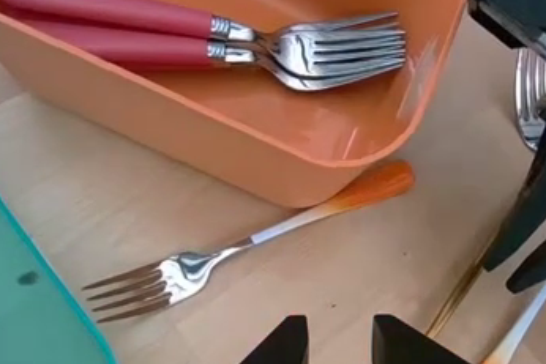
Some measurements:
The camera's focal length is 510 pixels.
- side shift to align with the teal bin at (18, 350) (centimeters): left: 12.8
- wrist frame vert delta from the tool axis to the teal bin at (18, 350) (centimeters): down: 6.2
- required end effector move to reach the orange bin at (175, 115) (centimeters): left: 5.3, up: 3.6 and forward: 9.7
